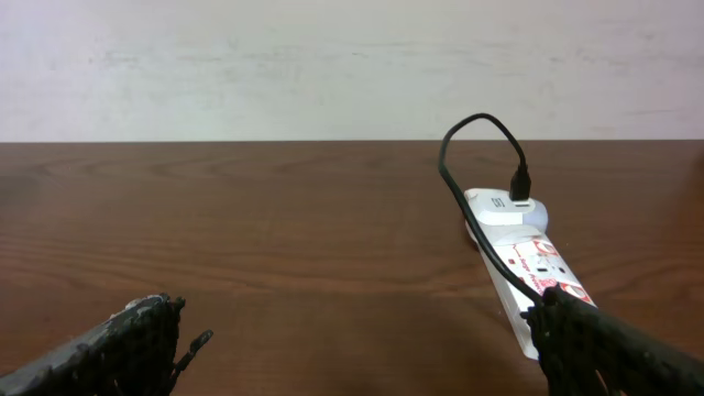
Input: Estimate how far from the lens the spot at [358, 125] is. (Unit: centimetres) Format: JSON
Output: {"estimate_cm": 61.3}
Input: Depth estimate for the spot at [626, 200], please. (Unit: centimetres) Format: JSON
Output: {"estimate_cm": 44.9}
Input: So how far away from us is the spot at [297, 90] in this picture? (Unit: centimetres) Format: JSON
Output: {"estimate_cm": 58.4}
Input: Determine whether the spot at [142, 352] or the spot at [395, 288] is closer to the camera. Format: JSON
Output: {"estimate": "spot at [142, 352]"}
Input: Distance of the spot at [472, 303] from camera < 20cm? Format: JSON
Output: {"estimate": false}
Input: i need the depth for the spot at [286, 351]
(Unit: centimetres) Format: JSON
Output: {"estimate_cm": 27.8}
